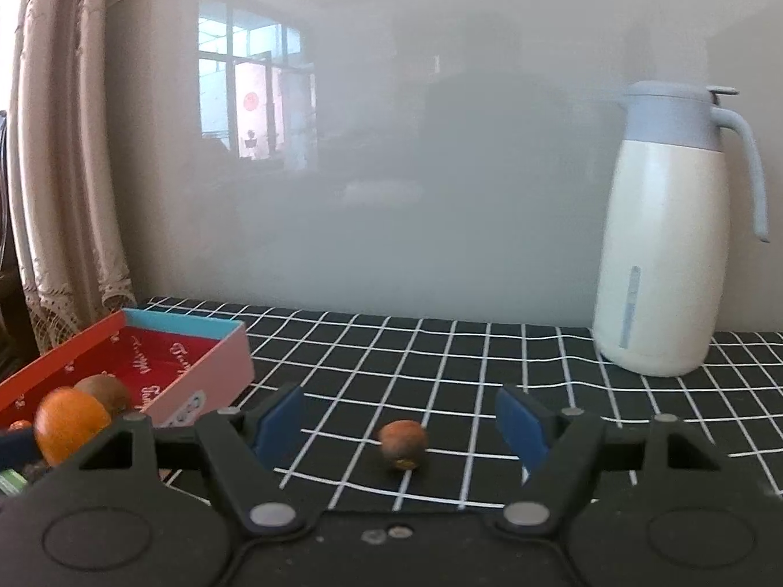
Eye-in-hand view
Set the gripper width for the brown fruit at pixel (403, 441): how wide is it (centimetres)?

approx. 3.0 centimeters

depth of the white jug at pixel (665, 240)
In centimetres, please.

approx. 30.4 centimeters

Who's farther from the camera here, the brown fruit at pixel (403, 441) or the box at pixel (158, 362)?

the box

